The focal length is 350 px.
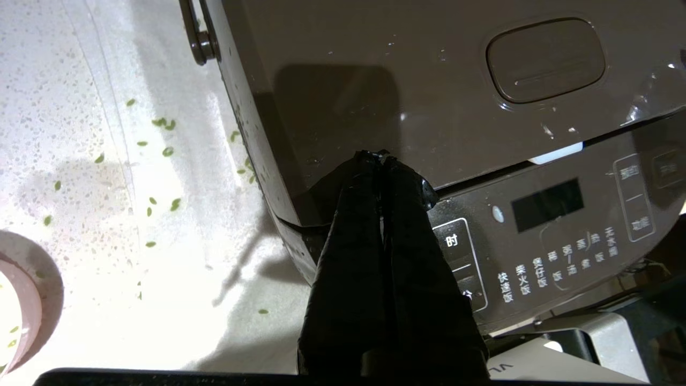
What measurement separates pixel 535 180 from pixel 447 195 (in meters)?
0.043

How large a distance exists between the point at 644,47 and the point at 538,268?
0.117 m

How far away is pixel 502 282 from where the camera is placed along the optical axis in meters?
0.151

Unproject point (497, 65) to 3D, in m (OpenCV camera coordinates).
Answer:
(0.063, -0.056, 0.144)

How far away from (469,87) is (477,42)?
0.063 feet

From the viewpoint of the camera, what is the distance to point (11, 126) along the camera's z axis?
27.7 cm

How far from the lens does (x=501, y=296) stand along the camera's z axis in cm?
15.1

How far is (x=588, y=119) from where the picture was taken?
157 mm

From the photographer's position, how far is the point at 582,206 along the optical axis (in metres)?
0.159

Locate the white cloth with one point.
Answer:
(107, 214)

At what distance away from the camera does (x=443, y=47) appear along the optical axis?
0.139 m

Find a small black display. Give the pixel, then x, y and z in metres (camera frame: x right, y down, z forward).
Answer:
(547, 204), at (0.090, 0.003, 0.155)

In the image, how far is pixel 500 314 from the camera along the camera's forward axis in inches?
5.95

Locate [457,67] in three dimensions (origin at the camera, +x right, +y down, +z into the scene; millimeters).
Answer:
(45, -53, 140)

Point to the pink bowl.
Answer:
(32, 300)

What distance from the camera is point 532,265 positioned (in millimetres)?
154

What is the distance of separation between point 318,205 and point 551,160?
0.106 meters
